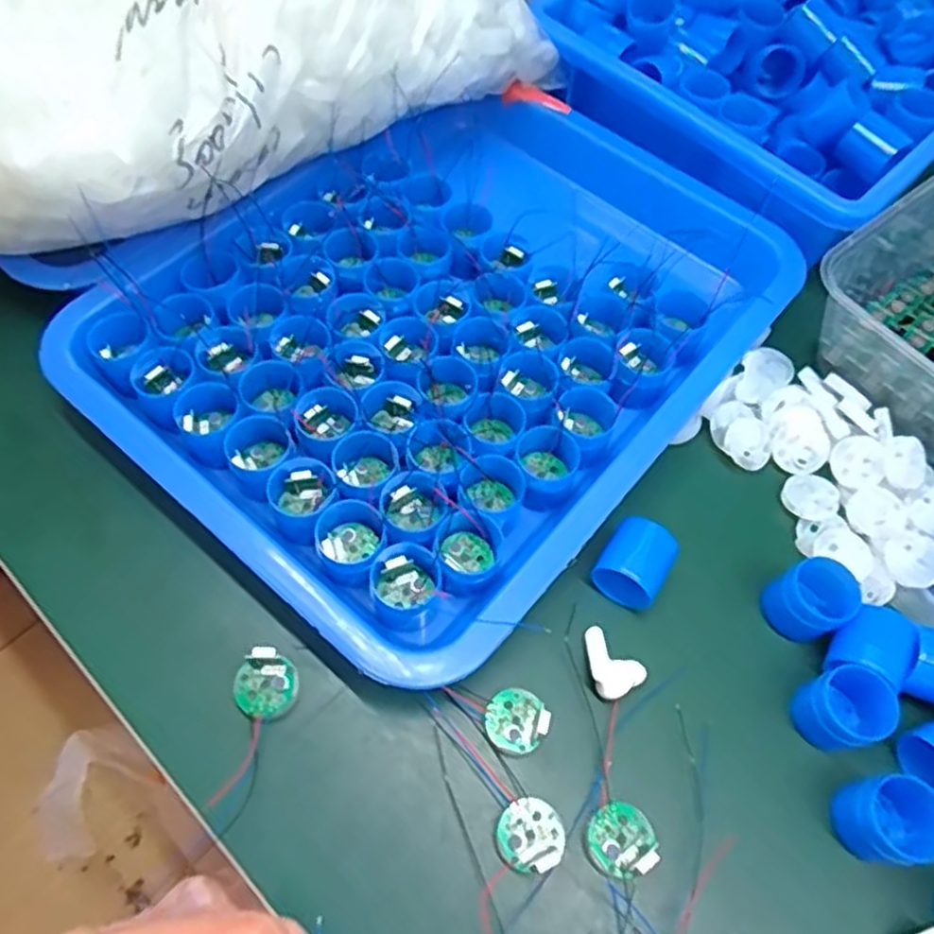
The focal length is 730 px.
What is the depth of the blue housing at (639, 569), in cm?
32.7
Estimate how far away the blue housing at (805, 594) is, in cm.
32.0
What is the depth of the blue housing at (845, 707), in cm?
30.1
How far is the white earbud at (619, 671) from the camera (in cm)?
31.2
